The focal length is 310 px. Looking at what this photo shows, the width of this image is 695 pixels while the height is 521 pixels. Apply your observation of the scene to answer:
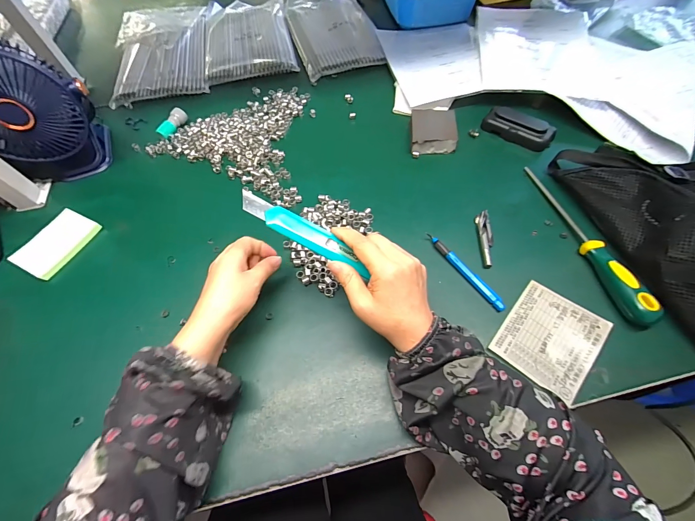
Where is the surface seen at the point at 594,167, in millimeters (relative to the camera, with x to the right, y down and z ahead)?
(334, -125, 419)

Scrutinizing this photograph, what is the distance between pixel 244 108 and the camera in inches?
22.56

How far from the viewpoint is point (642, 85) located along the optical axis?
1.777 feet

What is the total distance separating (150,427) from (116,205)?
387mm

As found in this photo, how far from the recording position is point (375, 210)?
44.1 cm

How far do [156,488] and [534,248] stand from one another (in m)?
0.46

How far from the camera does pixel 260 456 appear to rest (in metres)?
0.30

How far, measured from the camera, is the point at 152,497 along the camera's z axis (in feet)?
0.76

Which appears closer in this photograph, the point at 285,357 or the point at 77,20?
the point at 285,357

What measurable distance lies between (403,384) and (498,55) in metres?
0.65

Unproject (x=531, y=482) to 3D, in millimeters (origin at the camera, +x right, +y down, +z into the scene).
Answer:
(146, 176, 245)

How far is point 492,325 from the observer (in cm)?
34.9

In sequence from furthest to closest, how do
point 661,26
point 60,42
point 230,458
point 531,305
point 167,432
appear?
1. point 60,42
2. point 661,26
3. point 531,305
4. point 230,458
5. point 167,432

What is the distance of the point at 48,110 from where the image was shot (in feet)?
1.43

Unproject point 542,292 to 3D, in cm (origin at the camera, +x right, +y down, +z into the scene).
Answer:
(23.0, 3.8, 36.6)

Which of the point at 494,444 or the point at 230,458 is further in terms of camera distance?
the point at 230,458

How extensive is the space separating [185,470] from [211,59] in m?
0.73

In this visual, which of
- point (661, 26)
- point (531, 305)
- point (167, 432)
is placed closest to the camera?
point (167, 432)

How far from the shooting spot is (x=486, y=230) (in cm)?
40.8

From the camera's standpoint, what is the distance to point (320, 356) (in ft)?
1.13

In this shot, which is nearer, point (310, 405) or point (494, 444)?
point (494, 444)

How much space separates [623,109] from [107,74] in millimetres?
1031

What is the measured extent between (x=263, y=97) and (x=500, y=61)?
45.5 cm
